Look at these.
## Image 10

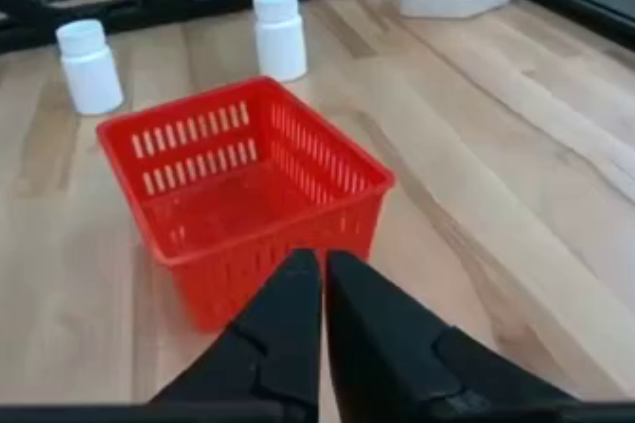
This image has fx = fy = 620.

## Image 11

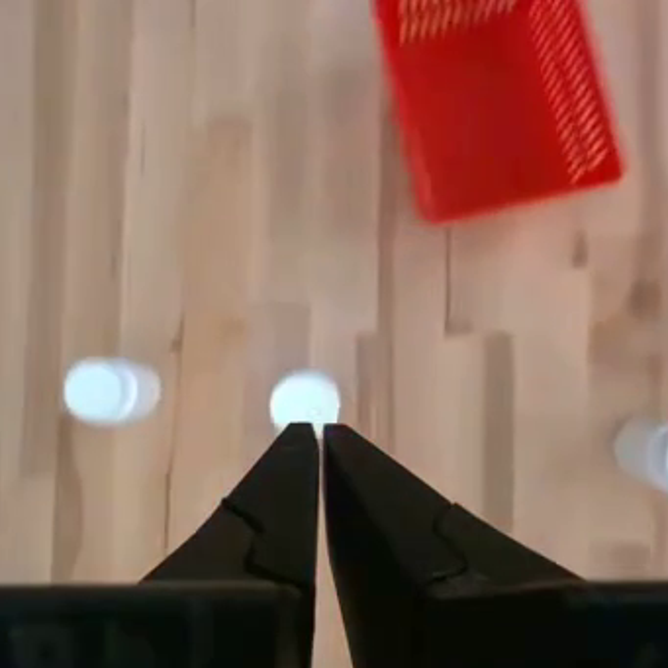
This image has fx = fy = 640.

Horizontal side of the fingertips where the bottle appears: left
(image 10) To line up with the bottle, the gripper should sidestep left.
